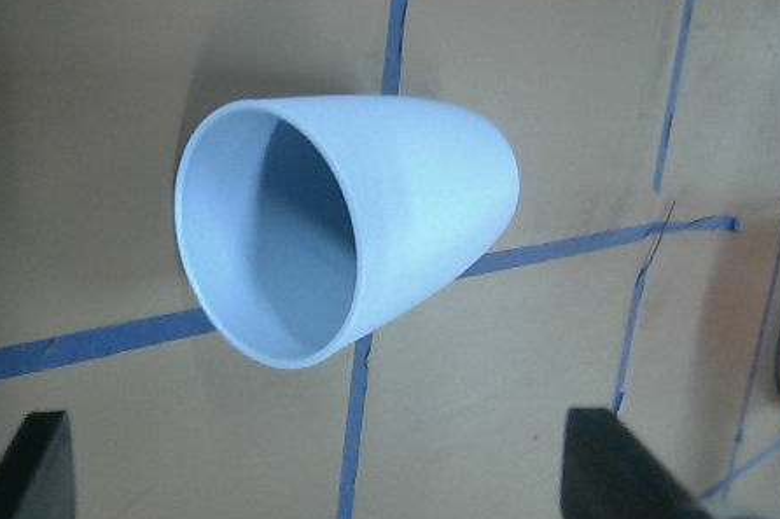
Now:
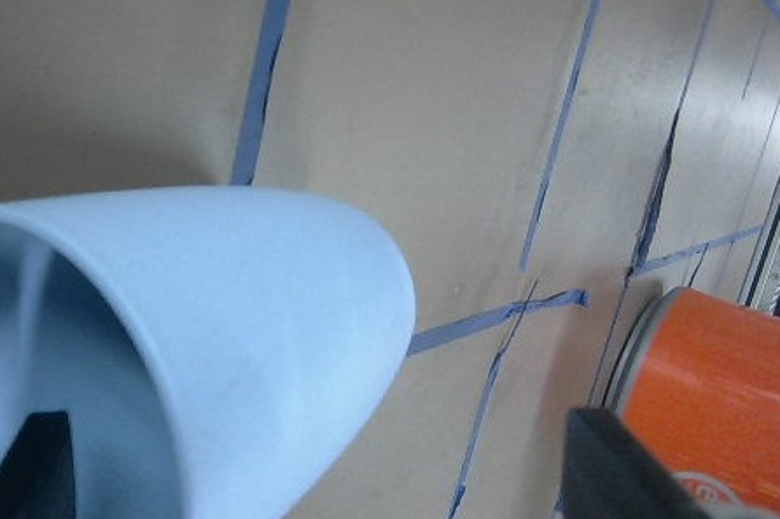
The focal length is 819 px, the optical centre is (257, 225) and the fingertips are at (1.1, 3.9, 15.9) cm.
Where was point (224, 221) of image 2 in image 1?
[383, 113]
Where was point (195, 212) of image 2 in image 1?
[363, 107]
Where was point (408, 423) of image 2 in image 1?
[555, 321]
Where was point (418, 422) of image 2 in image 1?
[566, 321]
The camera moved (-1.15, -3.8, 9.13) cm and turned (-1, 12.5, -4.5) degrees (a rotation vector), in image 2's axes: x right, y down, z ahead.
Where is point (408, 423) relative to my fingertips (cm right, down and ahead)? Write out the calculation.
In image 1: (555, 321)
Lens distortion: small
Without the rotation = (555, 321) rotated by (1, -12.5, 4.5) degrees = (357, 317)
Parallax in y = 317 - 423 = -106 px
Pixels from centre = 317 - 225 = 92 px
Depth = (focal length × move down - pixels from centre × move ahead) / parallax = (819 × (-3.8) - 92 × 9.13) / (-106) = (-3112.2 - 839.96) / (-106) = -3952.16 / (-106) = 37.3 cm
Right of the camera = (x - centre x) × depth / focal length = (408 - 257) × 37.3 / 819 = 6.9 cm
Down from the camera = (y - centre y) × depth / focal length = (423 - 225) × 37.3 / 819 = 9.0 cm
Offset = (right, down, depth) - fingertips = (6.9, 9.0, 37.3) - (1.1, 3.9, 15.9) = (5.8, 5.1, 21.4) cm
Between the fingers? no
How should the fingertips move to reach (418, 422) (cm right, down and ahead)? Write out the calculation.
In image 1: (566, 321)
Lens distortion: small
Without the rotation = (566, 321) rotated by (1, -12.5, 4.5) degrees = (367, 318)
Parallax in y = 318 - 422 = -104 px
Pixels from centre = 318 - 225 = 93 px
Depth = (focal length × move down - pixels from centre × move ahead) / parallax = (819 × (-3.8) - 93 × 9.13) / (-104) = (-3112.2 - 849.09) / (-104) = -3961.29 / (-104) = 38.1 cm
Right of the camera = (x - centre x) × depth / focal length = (418 - 257) × 38.1 / 819 = 7.5 cm
Down from the camera = (y - centre y) × depth / focal length = (422 - 225) × 38.1 / 819 = 9.2 cm
Offset = (right, down, depth) - fingertips = (7.5, 9.2, 38.1) - (1.1, 3.9, 15.9) = (6.4, 5.3, 22.2) cm
Between the fingers? no
